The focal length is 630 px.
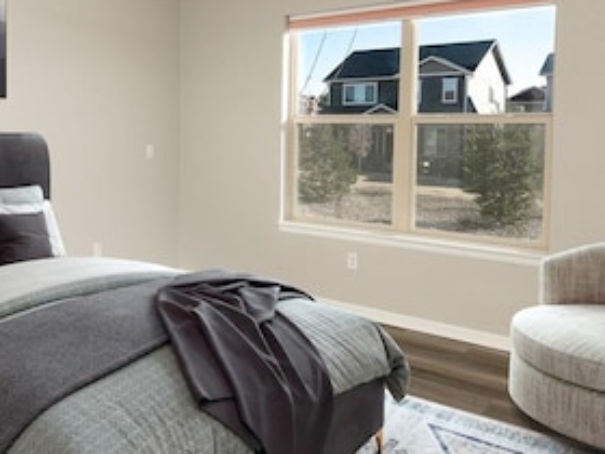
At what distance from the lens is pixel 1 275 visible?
2.44 metres

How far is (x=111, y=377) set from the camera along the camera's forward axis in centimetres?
178

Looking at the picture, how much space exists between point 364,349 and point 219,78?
3.13m

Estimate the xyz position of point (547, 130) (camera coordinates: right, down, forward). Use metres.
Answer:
(1.40, -0.60, 4.18)

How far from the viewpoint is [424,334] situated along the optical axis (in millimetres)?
4510

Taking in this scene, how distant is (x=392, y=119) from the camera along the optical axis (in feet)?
15.3

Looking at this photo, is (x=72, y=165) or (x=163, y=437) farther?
(x=72, y=165)

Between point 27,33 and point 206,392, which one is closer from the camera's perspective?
point 206,392

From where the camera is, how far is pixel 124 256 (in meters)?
4.80

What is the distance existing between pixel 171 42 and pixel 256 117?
3.26 ft

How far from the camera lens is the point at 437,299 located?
4496mm

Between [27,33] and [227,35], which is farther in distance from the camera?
[227,35]

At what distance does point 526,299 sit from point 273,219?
175cm

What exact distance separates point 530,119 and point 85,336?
3216 millimetres

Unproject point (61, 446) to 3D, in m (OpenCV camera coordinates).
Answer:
(-0.58, 0.53, 1.49)

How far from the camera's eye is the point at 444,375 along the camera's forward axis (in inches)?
151

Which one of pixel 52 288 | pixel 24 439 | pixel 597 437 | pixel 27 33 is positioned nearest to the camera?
pixel 24 439

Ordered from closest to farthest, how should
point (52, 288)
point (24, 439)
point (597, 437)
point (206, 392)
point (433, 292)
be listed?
point (24, 439)
point (206, 392)
point (52, 288)
point (597, 437)
point (433, 292)

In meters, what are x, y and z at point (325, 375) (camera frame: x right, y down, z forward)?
(0.05, 0.49, 2.26)

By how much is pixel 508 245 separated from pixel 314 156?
1.43 m

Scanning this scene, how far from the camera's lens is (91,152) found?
440 cm

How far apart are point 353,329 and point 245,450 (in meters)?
0.81

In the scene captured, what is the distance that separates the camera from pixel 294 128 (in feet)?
16.3
